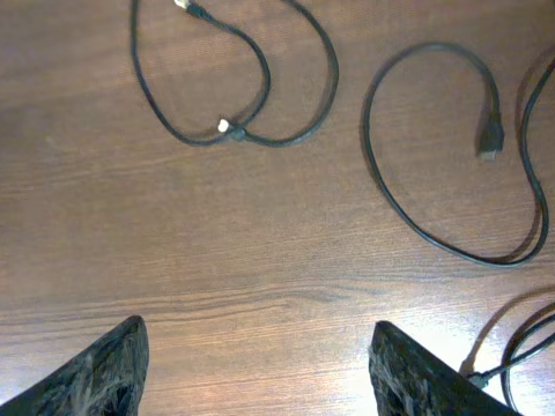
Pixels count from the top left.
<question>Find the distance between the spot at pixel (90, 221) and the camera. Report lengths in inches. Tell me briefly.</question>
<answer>16 inches from the camera.</answer>
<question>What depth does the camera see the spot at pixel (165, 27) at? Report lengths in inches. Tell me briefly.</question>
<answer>17 inches or so.</answer>
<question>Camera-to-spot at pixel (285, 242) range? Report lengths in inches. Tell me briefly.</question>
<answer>Approximately 16 inches.</answer>
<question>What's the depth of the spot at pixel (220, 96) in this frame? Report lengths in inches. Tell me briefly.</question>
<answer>Close to 16 inches.</answer>
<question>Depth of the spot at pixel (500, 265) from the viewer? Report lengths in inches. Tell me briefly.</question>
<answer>Maybe 16 inches.</answer>
